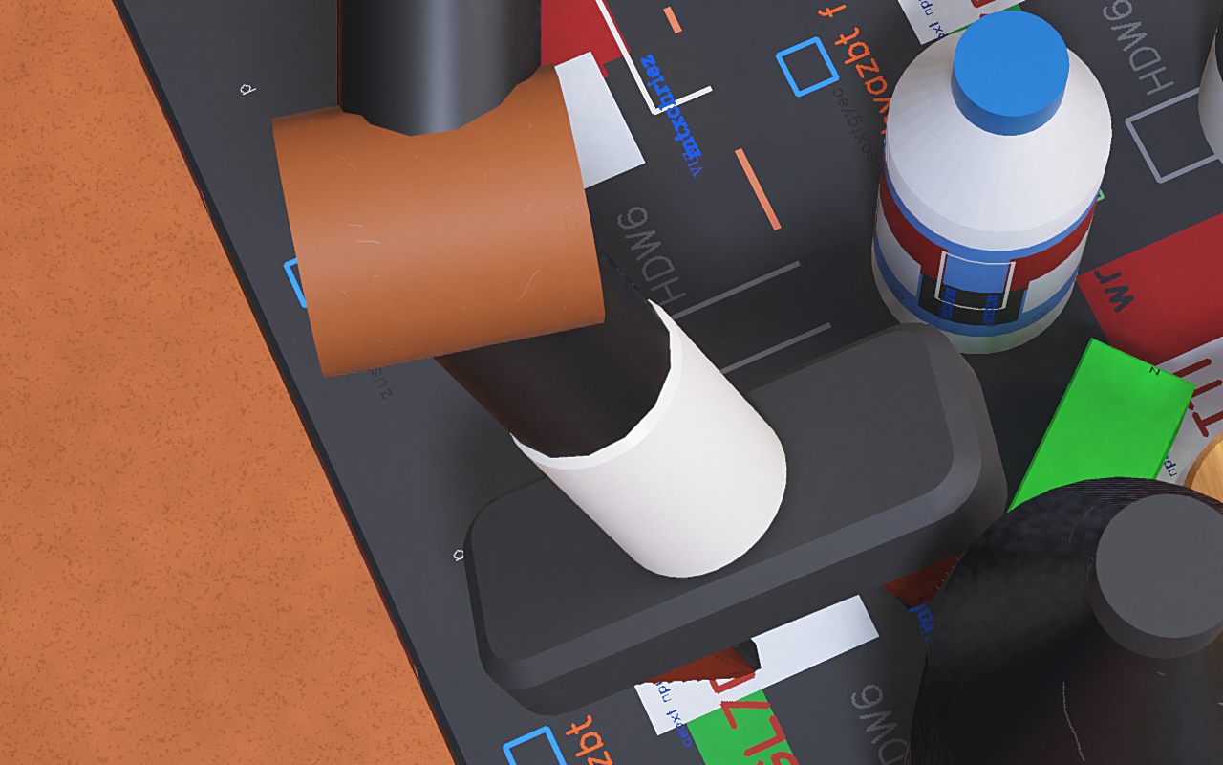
Prompt: What distance separates the bottle seen at (989, 183) from the camera?
Response: Roughly 39.5 inches

Prompt: If I drew a straight line from the point at (816, 208) to the bottle seen at (989, 183), how long would it be?
Response: Roughly 4.9 inches

Prompt: How far into the scene is the point at (734, 350), counting from the camera?
Response: Roughly 43.6 inches

Prompt: How far is the point at (246, 233) to the point at (279, 515)?
Response: Roughly 31.6 inches

Prompt: Depth comparison between the point at (981, 426) and the point at (279, 515): which is farther?
Response: The point at (279, 515)

Prompt: Say how far the point at (981, 426) is from the point at (734, 350).
Response: Roughly 8.4 inches

